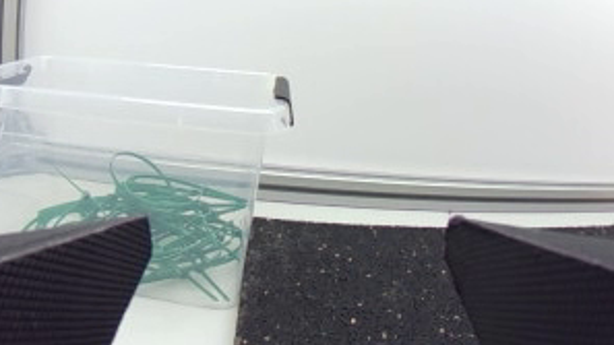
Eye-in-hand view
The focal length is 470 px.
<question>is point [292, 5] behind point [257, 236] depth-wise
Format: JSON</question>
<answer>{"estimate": true}</answer>
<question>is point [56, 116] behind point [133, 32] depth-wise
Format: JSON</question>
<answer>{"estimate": false}</answer>
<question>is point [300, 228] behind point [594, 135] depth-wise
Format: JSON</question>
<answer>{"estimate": false}</answer>
